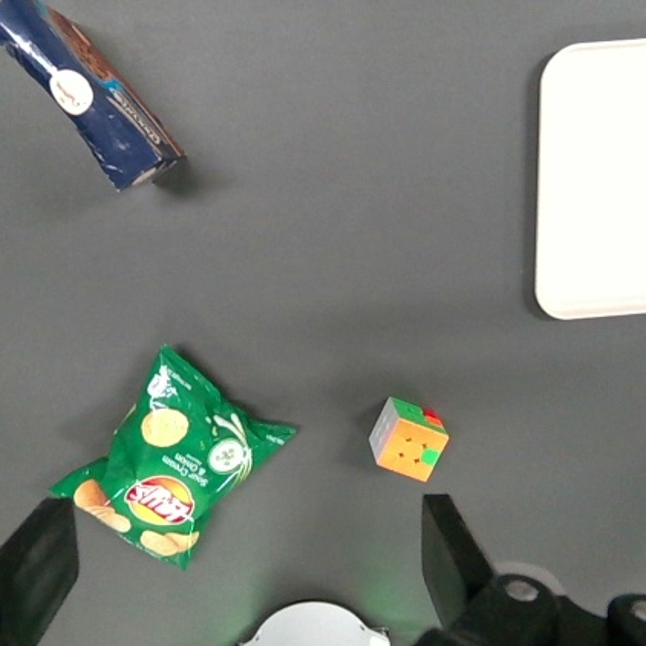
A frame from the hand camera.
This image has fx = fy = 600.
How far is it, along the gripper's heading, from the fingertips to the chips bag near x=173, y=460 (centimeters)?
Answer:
37.1 cm.
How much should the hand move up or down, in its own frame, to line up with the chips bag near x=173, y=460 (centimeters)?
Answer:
Down: 15.4 cm.
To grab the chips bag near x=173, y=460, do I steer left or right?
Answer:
Left.
